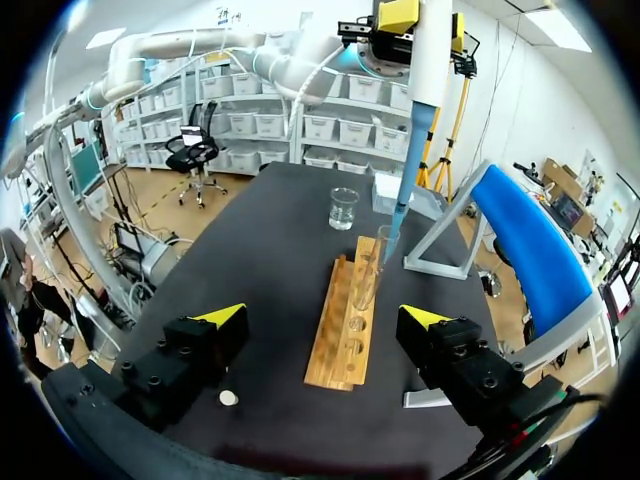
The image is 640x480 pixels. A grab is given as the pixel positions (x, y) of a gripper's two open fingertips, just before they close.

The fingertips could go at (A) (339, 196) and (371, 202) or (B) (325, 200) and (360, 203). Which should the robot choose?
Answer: B

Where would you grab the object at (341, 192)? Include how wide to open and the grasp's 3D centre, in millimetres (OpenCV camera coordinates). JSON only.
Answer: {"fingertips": [[325, 203], [360, 209]], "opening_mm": 83, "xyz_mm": [44, -64, 491]}

